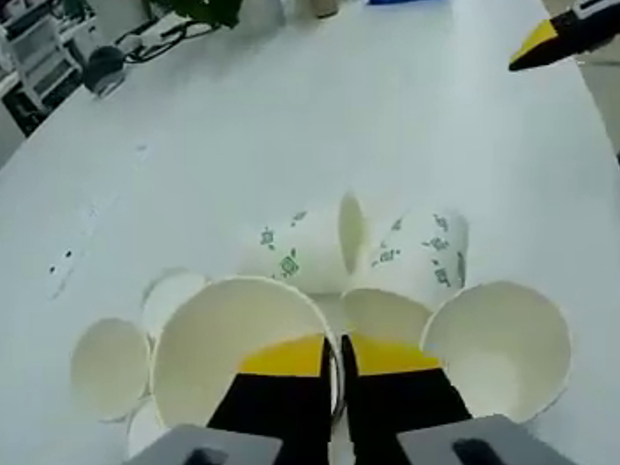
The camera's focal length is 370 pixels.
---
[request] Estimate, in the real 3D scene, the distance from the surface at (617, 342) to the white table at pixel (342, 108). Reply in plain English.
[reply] Around 38.2 centimeters.
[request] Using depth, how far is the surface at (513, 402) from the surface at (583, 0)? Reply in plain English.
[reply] That's roughly 27.4 centimeters.
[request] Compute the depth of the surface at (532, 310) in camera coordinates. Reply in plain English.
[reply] I'd estimate 14.4 centimeters.
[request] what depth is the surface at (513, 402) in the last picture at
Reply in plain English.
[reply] I'd estimate 13.4 centimeters.
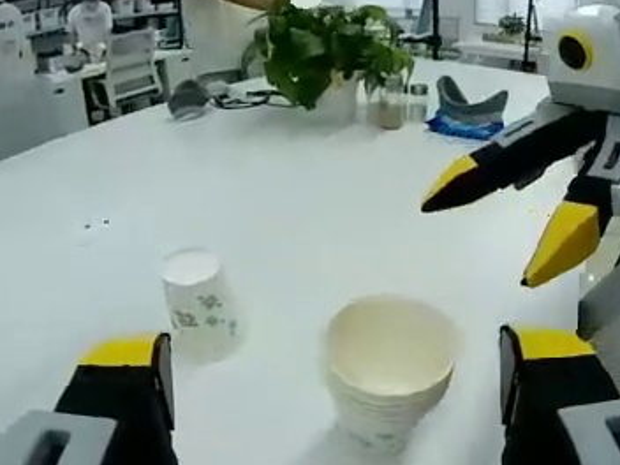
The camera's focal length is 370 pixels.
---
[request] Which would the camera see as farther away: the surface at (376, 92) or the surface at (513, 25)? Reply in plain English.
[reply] the surface at (513, 25)
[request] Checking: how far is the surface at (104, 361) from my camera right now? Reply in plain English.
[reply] Its depth is about 9.0 centimeters.
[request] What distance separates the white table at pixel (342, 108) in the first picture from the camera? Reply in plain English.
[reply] Close to 43.1 centimeters.
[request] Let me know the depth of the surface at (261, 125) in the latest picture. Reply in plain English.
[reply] Somewhere near 86.8 centimeters.
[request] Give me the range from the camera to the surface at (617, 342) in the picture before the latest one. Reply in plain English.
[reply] Somewhere near 18.4 centimeters.
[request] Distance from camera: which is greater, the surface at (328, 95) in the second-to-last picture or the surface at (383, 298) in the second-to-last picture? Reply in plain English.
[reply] The surface at (328, 95) in the second-to-last picture is farther.
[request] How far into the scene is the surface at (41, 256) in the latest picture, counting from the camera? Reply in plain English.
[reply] I'd say 43.0 centimeters.
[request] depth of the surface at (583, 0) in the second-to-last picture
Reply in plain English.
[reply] Close to 18.1 centimeters.
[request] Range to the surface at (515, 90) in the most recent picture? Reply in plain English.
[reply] Roughly 117.1 centimeters from the viewpoint.
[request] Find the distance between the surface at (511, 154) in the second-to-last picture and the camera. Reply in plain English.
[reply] About 31.0 centimeters from the camera.
